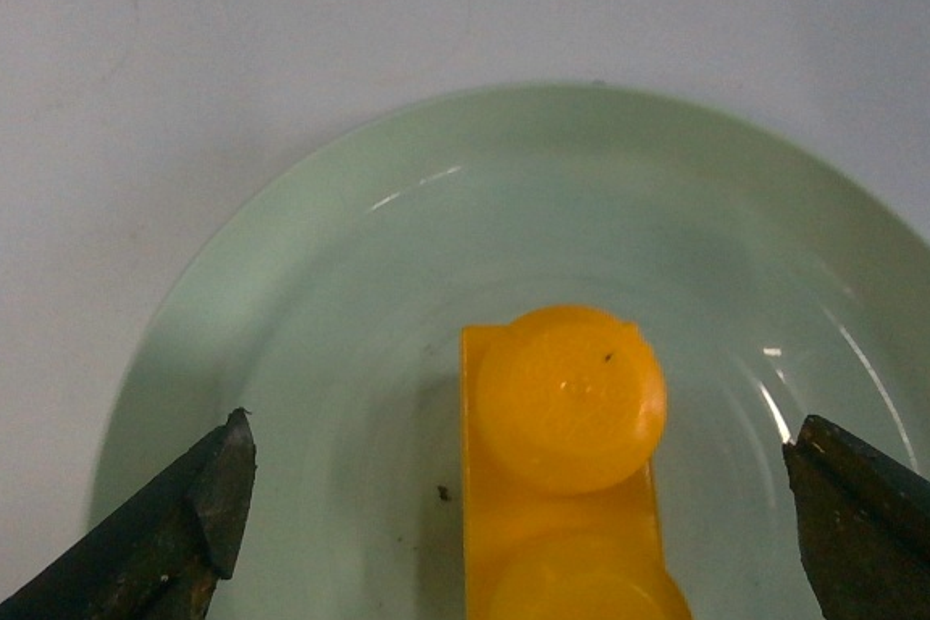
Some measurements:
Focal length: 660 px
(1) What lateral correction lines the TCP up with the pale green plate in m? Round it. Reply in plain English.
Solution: Laterally, the pale green plate lies away from the gripper tips by 0.04 metres to the left.
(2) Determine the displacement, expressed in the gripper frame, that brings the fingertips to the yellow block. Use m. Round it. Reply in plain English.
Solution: The fingertips will meet the yellow block after a gripper-frame move of 0.01 metres to the right, 0.00 metres down and 0.01 metres back.
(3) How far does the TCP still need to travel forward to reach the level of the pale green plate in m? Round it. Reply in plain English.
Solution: The approach depth from the fingertips to the pale green plate is about 0.06 metres.
